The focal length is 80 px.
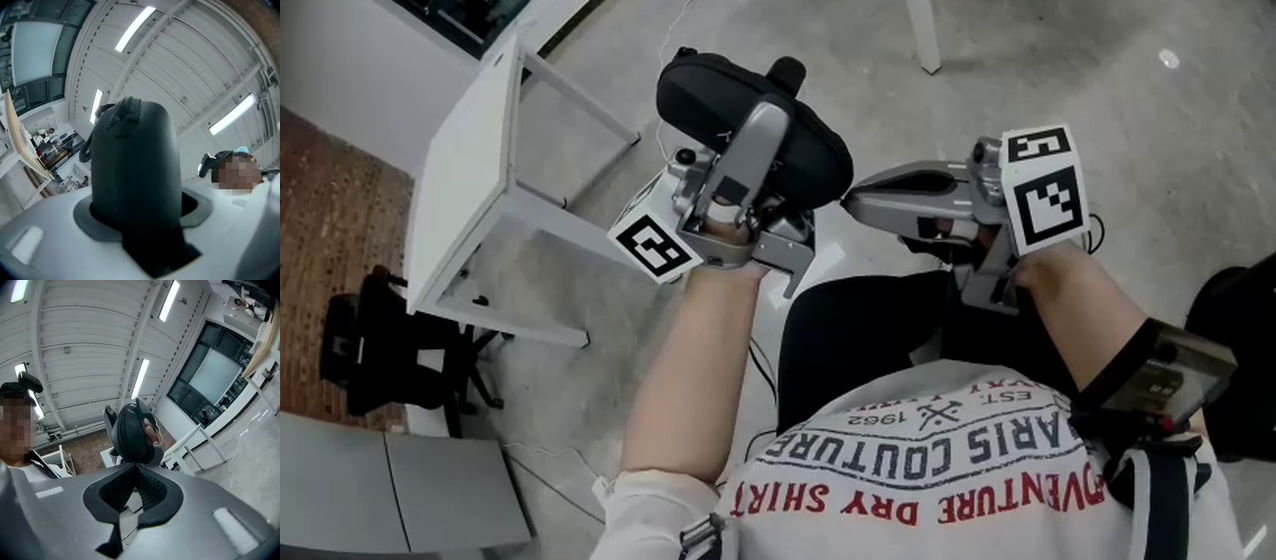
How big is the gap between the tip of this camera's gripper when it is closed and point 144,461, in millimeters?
23

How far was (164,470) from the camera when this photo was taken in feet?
0.262

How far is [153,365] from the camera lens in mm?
2535

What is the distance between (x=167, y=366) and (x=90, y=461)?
4.368 m

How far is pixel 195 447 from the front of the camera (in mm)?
3009

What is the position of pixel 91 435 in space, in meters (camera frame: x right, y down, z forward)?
(-1.770, 0.590, 2.715)

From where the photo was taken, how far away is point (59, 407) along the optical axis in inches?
68.67

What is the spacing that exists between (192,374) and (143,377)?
83.19 inches

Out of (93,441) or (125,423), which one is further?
(93,441)

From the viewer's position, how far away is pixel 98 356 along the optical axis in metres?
1.513

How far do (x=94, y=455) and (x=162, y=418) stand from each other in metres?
3.411

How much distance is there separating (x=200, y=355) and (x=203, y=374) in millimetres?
757

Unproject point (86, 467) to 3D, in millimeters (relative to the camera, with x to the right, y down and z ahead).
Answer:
(-1631, 1447, 2018)

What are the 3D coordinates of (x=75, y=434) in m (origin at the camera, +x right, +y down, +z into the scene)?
(-2.249, 0.500, 2.383)

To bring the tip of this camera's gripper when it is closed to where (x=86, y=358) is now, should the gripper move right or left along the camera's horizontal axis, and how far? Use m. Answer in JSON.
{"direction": "left", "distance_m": 1.159}

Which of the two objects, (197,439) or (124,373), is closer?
(124,373)

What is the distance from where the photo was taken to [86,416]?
2572mm

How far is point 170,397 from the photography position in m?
3.787

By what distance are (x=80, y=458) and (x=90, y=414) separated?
5.004 ft

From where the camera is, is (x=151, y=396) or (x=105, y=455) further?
(x=151, y=396)

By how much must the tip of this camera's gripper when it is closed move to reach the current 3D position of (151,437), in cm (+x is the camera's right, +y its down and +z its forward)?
(3.1, -2.9, 2.0)

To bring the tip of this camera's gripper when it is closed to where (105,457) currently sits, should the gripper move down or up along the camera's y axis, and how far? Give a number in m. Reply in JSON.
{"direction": "down", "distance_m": 0.838}

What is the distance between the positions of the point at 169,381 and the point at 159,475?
3.890 metres

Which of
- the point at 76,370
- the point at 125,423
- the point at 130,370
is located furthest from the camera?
the point at 130,370

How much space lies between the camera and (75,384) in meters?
1.649

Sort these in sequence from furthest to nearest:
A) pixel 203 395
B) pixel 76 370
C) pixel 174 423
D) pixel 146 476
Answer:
pixel 174 423
pixel 203 395
pixel 76 370
pixel 146 476

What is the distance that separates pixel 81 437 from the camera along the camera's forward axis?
8.356 feet
